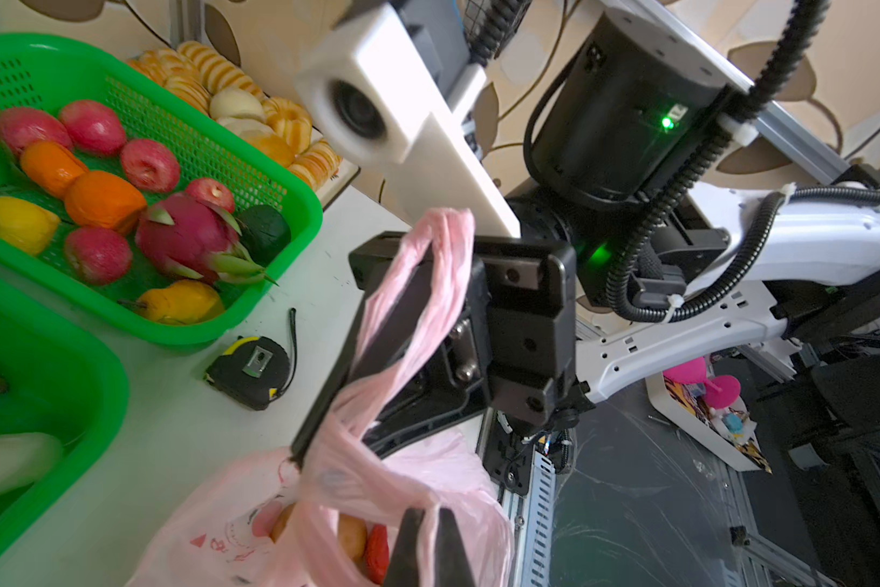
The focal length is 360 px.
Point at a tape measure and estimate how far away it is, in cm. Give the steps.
Location: (253, 372)
Edge pixels: (243, 337), (289, 385)
Size in the image = sqrt((289 - 243)^2 + (385 - 337)^2) = 66 px
Actual size: about 7.1 cm
Depth = focal length * actual size / size in the image = 360 * 7.1 / 66 = 38.7 cm
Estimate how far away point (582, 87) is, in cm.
15.4
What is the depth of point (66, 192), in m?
0.38
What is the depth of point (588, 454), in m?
0.58
